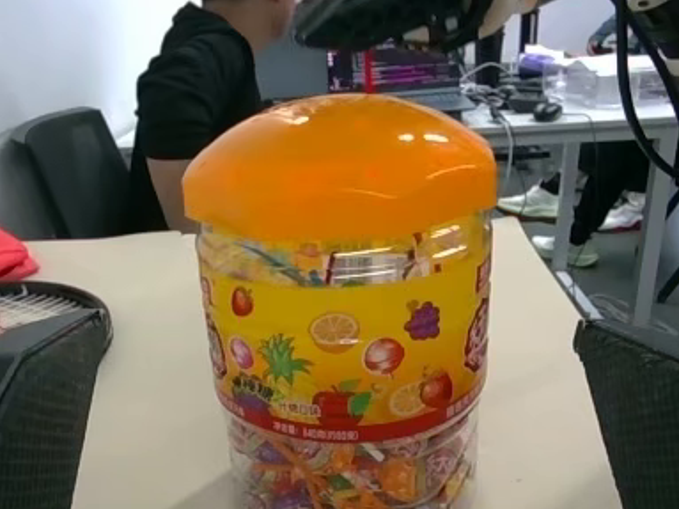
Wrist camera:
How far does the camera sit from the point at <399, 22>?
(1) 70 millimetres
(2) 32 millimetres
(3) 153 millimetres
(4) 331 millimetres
4
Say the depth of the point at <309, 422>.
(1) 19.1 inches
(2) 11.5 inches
2
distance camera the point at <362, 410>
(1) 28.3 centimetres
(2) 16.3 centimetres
1
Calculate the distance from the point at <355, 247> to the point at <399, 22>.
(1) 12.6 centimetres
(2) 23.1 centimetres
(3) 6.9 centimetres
1
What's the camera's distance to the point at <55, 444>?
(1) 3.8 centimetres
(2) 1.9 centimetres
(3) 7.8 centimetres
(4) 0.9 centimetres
3
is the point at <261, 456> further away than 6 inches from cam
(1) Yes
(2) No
1
